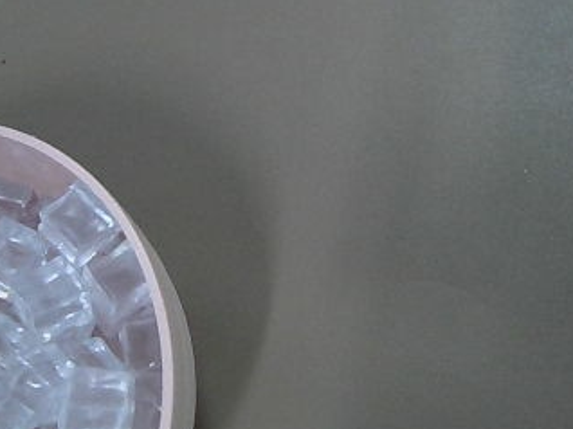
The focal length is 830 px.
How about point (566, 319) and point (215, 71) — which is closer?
point (566, 319)

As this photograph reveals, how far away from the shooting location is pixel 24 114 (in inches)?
16.55

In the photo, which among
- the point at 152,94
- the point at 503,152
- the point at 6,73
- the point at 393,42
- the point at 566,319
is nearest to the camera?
the point at 566,319

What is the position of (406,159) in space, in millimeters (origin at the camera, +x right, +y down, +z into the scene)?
(52, -24, 361)

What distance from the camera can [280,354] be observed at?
0.358 metres

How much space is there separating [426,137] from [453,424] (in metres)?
0.121

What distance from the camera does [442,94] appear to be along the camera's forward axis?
0.363 meters

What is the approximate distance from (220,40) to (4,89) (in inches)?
4.54

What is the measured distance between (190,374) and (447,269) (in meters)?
0.115

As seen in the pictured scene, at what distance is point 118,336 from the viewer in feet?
1.061

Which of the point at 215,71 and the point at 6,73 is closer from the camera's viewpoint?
the point at 215,71

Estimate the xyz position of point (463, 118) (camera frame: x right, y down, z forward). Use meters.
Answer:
(0.077, -0.042, 0.358)

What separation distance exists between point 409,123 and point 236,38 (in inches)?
3.74

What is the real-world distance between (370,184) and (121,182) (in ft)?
0.390

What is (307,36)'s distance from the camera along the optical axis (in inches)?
15.24

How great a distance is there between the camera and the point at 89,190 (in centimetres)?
29.7

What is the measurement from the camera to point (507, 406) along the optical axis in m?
0.328

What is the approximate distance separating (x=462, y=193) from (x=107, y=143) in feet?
0.560

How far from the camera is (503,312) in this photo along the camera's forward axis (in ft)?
1.103

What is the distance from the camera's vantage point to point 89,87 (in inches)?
16.28

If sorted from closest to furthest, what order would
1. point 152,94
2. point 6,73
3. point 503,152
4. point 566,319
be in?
point 566,319, point 503,152, point 152,94, point 6,73

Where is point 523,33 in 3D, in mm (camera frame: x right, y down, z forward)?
(104, -80, 359)

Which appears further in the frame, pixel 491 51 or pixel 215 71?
pixel 215 71
